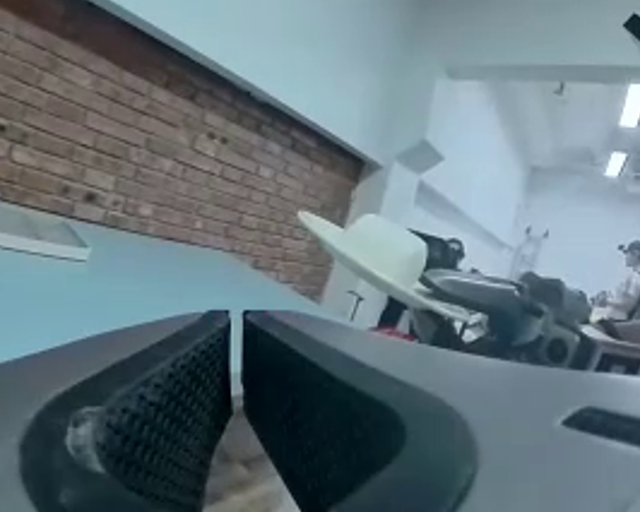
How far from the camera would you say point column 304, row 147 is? 179 centimeters
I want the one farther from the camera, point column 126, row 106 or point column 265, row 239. point column 265, row 239
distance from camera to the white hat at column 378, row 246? 30 centimeters
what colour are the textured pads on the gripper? black
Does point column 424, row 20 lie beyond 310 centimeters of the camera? no
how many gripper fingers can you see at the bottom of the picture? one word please two
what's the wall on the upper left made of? reddish-brown bricks
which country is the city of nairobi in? kenya
